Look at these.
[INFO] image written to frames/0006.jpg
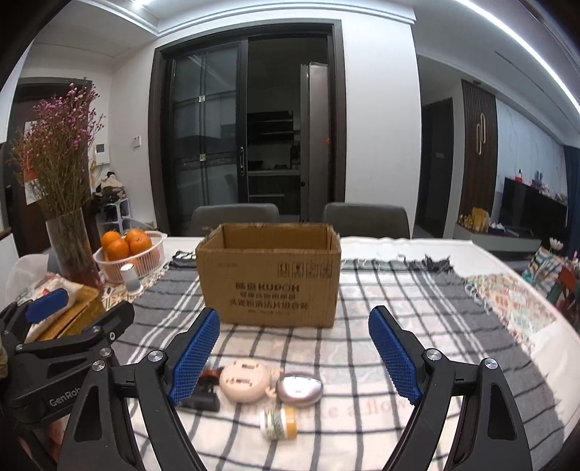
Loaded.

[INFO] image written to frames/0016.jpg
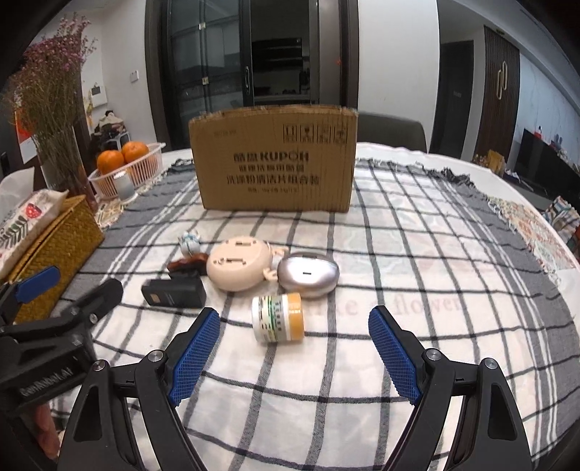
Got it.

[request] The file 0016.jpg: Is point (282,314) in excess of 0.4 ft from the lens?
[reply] Yes.
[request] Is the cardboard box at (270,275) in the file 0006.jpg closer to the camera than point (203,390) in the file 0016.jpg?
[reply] No.
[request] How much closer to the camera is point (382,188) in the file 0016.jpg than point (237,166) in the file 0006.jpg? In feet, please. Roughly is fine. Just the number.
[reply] 4
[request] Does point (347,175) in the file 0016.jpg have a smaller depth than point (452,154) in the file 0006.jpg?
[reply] Yes.
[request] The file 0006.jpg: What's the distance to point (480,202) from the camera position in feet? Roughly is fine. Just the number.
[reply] 7
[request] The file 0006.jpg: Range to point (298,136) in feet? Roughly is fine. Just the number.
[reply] 11
